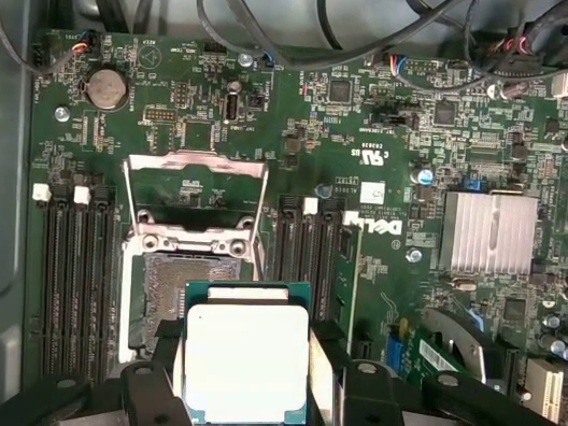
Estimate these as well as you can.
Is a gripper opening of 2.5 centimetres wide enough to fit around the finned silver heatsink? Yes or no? No
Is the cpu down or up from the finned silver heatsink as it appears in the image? down
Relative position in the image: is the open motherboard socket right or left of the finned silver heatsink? left
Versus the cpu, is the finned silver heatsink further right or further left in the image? right
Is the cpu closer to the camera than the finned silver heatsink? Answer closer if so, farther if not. closer
